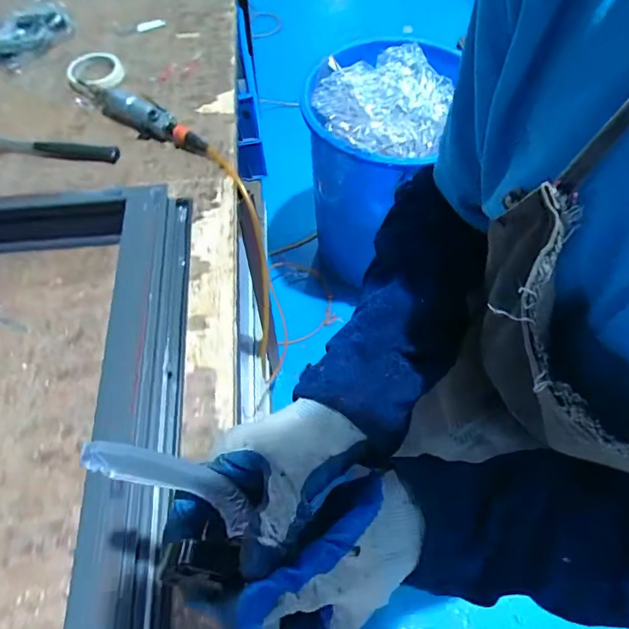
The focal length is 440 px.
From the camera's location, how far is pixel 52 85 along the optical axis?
2.448 feet

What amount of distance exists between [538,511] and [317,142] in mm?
975

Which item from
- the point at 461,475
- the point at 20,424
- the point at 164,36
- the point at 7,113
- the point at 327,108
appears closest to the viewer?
the point at 461,475

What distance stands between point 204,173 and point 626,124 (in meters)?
0.617

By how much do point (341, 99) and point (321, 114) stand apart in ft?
0.180

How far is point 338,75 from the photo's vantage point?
41.03 inches

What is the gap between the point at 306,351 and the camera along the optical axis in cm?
142.7

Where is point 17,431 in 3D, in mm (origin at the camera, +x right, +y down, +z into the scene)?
(-337, 132, 497)

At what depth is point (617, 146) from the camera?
17.2 centimetres

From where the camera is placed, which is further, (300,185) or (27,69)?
(300,185)

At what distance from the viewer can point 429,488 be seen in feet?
0.943

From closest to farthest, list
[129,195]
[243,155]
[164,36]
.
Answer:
[129,195] < [164,36] < [243,155]

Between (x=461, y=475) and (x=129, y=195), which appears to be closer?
(x=461, y=475)

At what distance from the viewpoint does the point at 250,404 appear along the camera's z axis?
3.709 ft

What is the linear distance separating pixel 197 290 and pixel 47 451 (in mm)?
252

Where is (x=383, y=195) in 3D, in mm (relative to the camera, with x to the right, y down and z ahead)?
(174, -300, 1101)

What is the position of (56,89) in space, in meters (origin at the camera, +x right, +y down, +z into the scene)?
(-0.438, -0.382, 0.746)

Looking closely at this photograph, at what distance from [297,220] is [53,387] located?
123.8cm

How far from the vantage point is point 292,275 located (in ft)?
4.977

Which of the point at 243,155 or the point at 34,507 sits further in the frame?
the point at 243,155

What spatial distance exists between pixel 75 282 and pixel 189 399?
23.8 cm

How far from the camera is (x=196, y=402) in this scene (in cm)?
51.6

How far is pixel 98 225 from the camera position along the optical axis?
2.014ft
